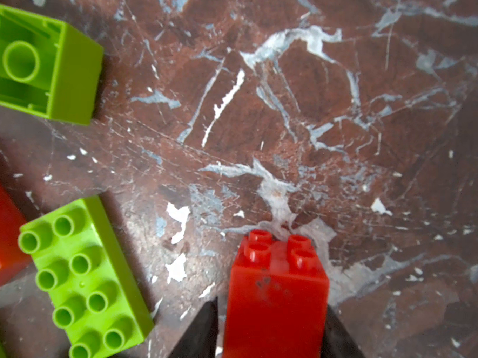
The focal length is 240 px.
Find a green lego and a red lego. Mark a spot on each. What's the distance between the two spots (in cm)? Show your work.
Green lego: pixel (15, 58), depth ≈ 8.6 cm
Red lego: pixel (279, 283), depth ≈ 7.6 cm
Offset in the image plane ≈ 12.0 cm
Depth offset = 8.6 - 7.6 = 1.0 cm
Distance = √(offset in the image plane² + depth offset²) = √(12.0² + 1.0²) = 12.0 cm
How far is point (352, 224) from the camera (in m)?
0.105
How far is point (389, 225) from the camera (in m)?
0.104
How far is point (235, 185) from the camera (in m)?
0.106
